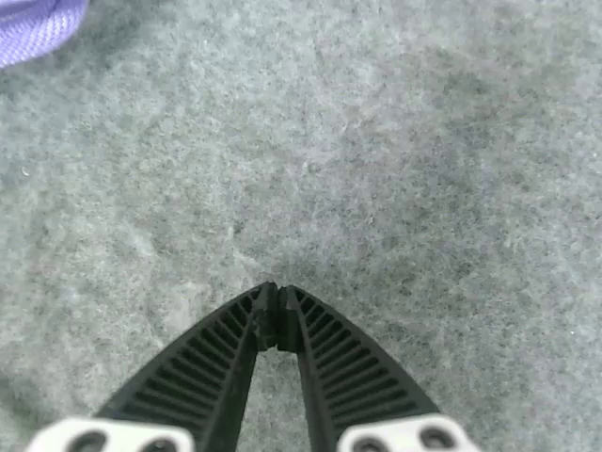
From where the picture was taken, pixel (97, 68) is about fourteen centimetres away.
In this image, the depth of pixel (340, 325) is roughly eleven centimetres.
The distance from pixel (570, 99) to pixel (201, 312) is fifteen centimetres.
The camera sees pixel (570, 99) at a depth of fifteen centimetres.
